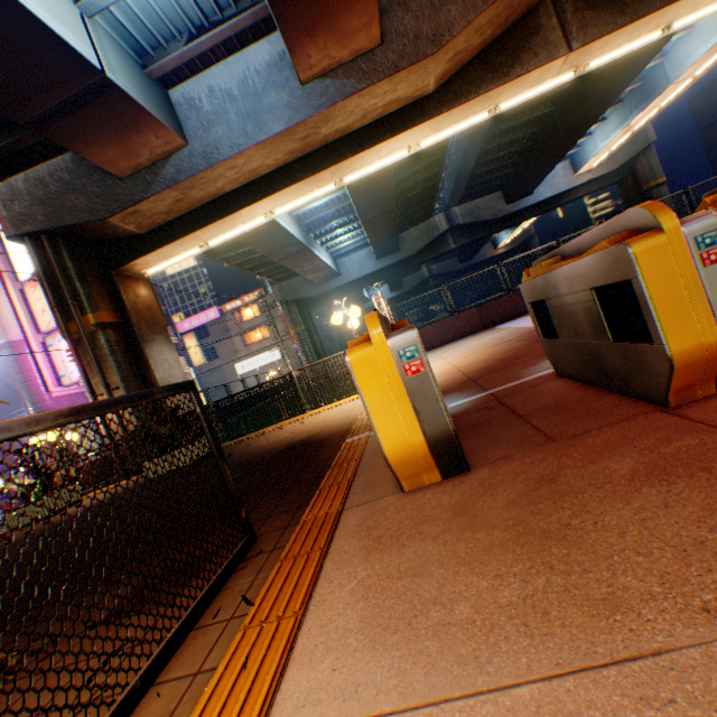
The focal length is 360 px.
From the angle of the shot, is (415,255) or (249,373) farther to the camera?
(249,373)

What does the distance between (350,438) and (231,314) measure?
44.3 m

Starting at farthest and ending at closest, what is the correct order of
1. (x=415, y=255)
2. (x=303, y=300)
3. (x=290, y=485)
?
(x=303, y=300)
(x=415, y=255)
(x=290, y=485)

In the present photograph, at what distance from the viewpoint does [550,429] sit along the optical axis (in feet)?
8.42

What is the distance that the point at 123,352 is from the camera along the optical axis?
36.4ft

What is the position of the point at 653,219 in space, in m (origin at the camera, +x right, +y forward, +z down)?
(1.67, 2.03, -0.79)

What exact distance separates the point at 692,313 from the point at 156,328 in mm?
13610

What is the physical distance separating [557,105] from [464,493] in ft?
74.6

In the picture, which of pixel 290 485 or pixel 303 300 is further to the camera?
pixel 303 300

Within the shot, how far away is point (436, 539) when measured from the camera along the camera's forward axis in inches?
71.0

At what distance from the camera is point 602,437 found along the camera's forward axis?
2.17 m

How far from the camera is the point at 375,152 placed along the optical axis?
1044 centimetres

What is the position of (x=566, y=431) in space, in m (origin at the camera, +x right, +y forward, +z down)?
(1.41, 2.43, 0.50)

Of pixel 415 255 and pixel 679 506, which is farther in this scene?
pixel 415 255

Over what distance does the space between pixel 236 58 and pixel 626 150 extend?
31098mm

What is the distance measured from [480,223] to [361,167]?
2183cm

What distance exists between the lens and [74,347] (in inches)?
416

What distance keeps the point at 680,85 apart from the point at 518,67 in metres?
16.3

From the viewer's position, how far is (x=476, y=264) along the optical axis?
183 feet

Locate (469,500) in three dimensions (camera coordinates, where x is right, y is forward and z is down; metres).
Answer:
(0.64, 2.05, 0.81)

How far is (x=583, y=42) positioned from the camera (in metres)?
9.20

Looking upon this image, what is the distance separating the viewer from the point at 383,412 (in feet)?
7.50

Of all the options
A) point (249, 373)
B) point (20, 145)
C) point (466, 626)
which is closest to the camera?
point (466, 626)
